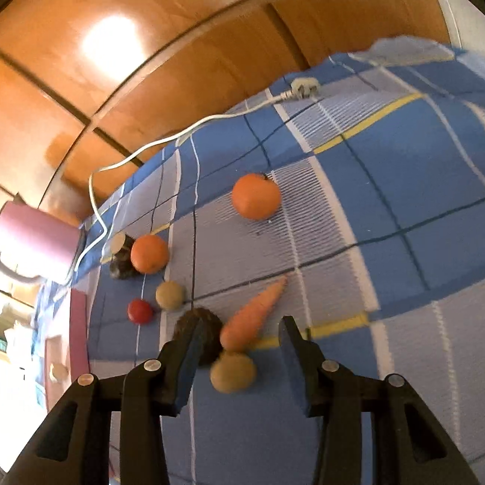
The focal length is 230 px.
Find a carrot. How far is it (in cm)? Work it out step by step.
Pixel: (244, 325)
Opposite edges: (224, 347), (284, 287)
Span in the image = √((284 - 224)² + (347 - 287)²) = 85 px
Real span ≈ 5.6 cm
Distance from the camera = focal length · real span / span in the image = 230 · 5.6 / 85 = 15.2 cm
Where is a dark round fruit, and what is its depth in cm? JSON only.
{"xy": [213, 324], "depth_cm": 15.1}
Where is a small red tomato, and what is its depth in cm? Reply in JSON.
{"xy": [140, 312], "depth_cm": 20.1}
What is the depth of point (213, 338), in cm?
14.4
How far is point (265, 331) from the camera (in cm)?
14.5
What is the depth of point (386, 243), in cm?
12.4
